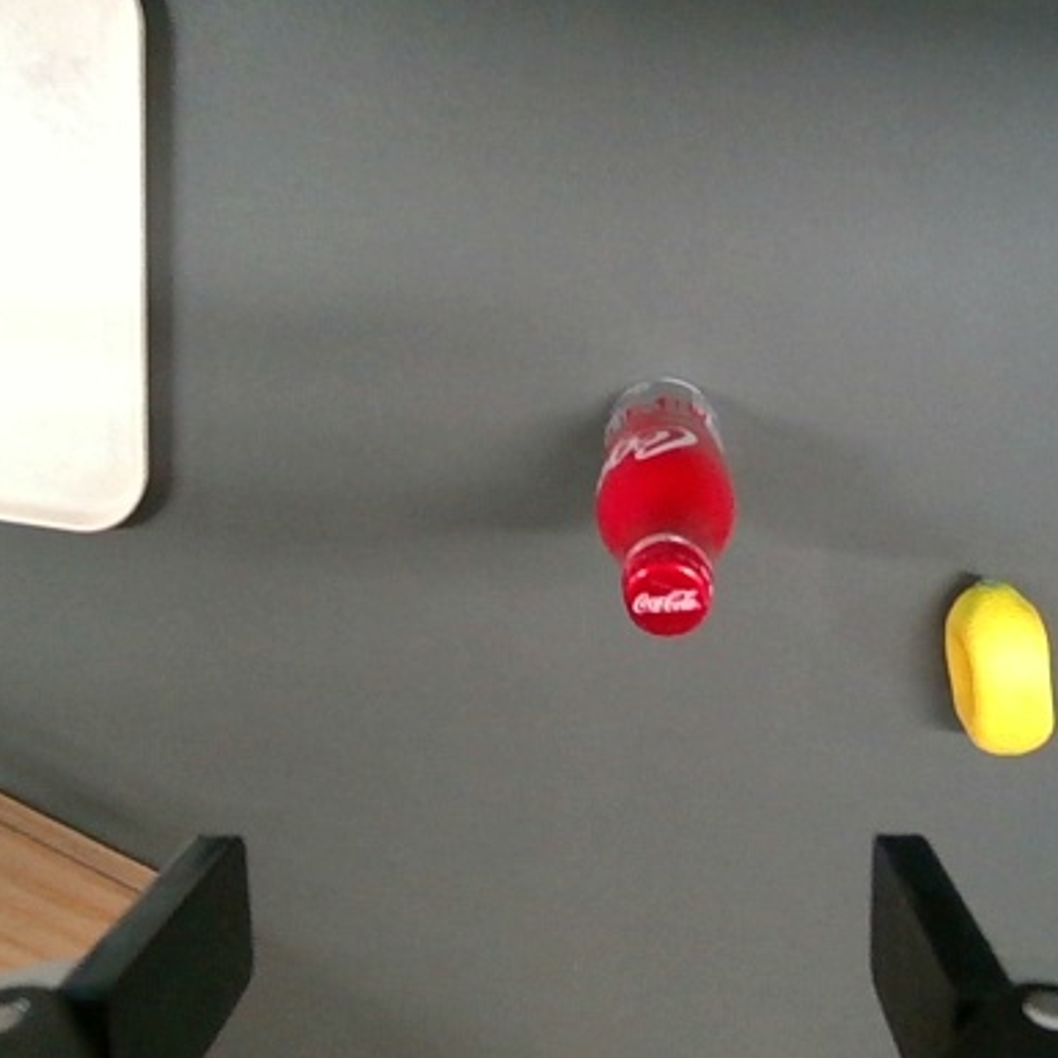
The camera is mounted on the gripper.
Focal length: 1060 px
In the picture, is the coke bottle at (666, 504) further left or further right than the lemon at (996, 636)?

left

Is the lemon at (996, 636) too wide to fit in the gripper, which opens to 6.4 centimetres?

no

